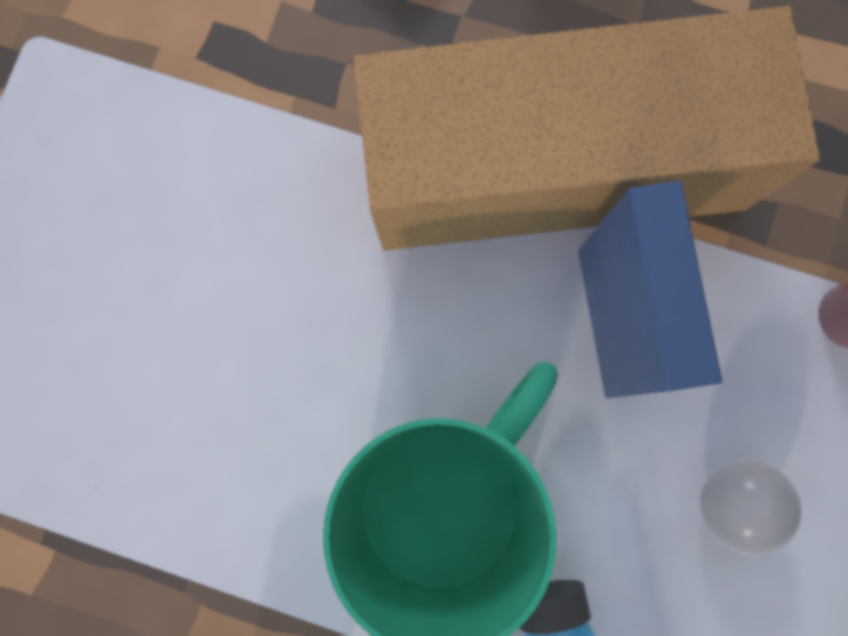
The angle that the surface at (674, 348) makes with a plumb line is 90°.
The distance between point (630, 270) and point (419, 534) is 0.148 meters.
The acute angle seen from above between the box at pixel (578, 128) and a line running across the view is 6°.
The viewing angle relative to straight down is 8°.
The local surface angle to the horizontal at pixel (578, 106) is 0°.
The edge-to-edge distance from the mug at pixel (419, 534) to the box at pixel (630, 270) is 0.028 meters.
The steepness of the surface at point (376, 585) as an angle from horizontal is 86°.
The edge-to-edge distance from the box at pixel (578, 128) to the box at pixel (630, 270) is 0.009 meters.
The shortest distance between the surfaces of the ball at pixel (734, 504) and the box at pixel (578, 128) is 0.112 meters.
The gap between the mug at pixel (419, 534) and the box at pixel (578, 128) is 0.063 meters.
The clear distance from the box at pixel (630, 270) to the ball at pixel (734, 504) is 0.041 meters.
